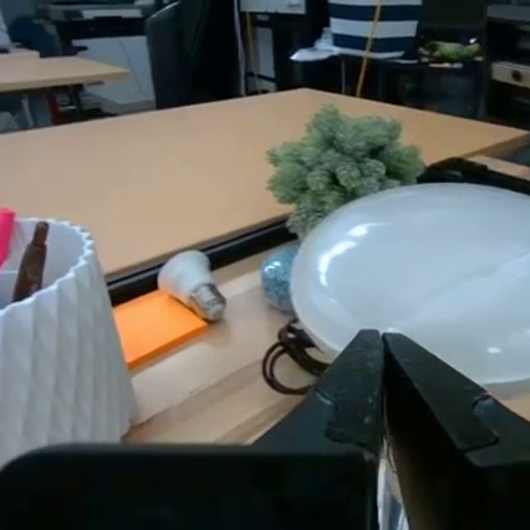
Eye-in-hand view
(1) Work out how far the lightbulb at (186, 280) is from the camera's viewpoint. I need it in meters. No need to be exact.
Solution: roughly 0.40 m
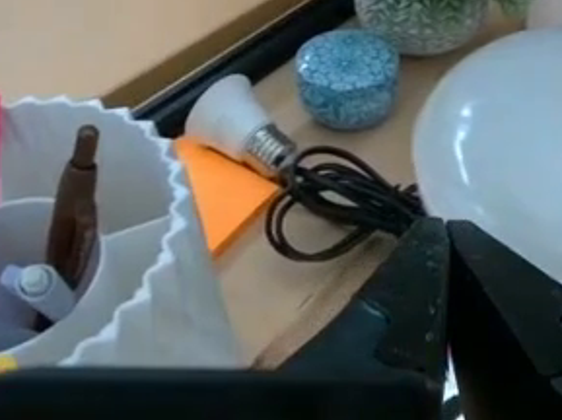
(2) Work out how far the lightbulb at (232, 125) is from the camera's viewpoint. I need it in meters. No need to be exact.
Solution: roughly 0.34 m
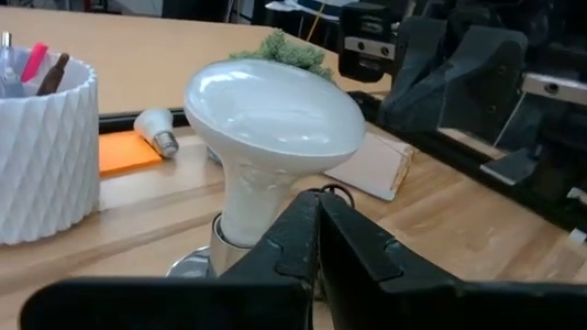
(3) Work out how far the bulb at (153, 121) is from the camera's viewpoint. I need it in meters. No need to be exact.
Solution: roughly 0.42 m
